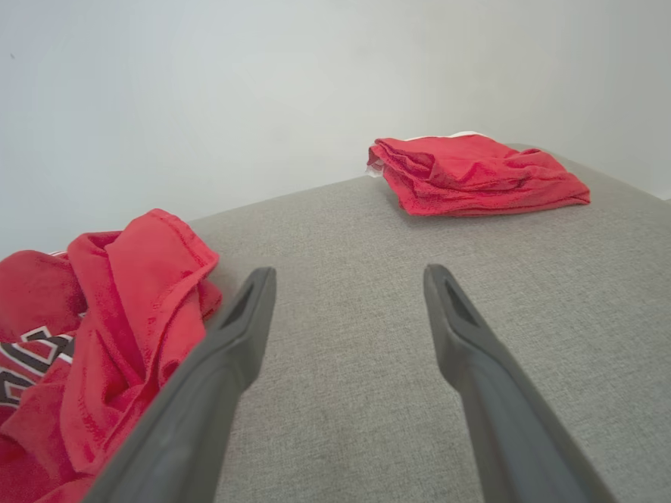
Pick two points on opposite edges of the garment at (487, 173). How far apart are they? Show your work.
Physical size ~ 15.9 cm
Edge pixels: (385, 179), (565, 170)
Size in pixels = sqrt((565 - 385)**2 + (179 - 170)**2) = 180 px
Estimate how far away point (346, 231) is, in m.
0.347
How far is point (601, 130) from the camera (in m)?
0.689
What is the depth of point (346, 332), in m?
0.242
